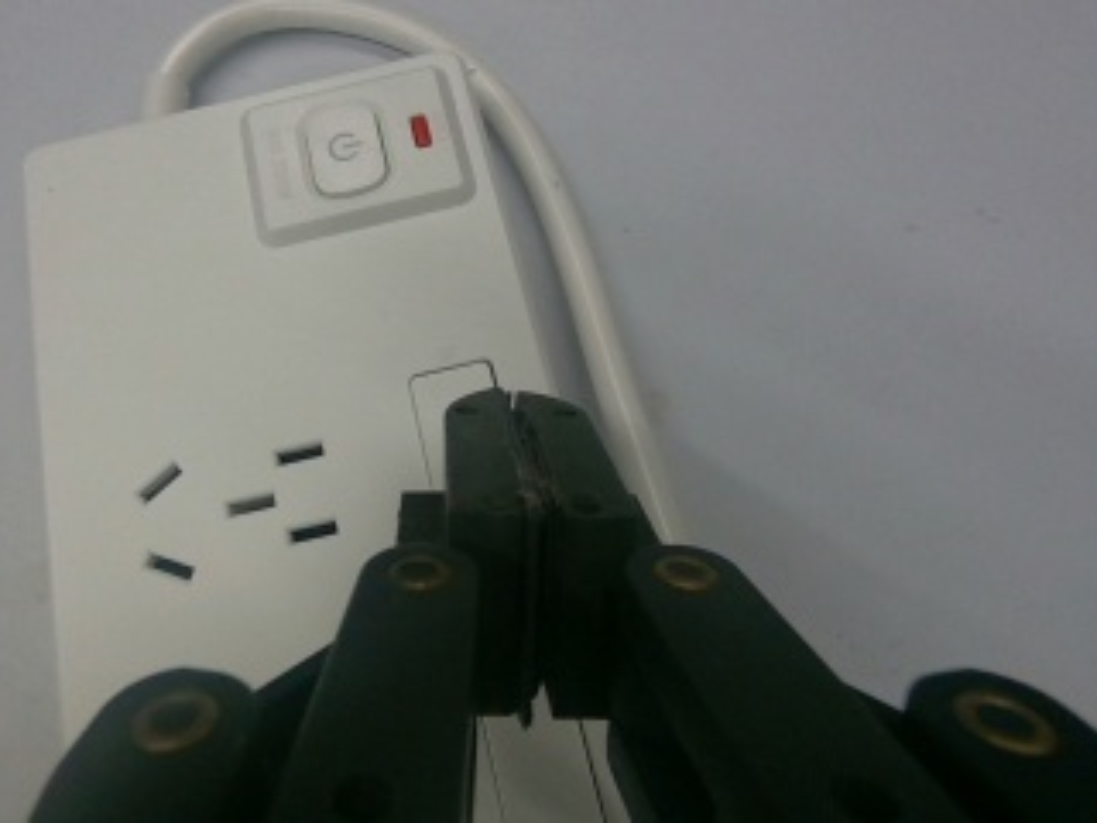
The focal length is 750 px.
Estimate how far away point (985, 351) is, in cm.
14.0
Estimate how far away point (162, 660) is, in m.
0.113
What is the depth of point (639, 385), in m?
0.142
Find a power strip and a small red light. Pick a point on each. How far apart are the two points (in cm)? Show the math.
Power strip: at (282, 300), depth ≈ 12.7 cm
Small red light: at (416, 121), depth ≈ 13.2 cm
Offset in the image plane ≈ 3.9 cm
Depth offset = 13.2 − 12.7 = 0.5 cm
Total distance = √(offset in the image plane² + depth offset²) = √(3.9² + 0.5²) = 3.9 cm
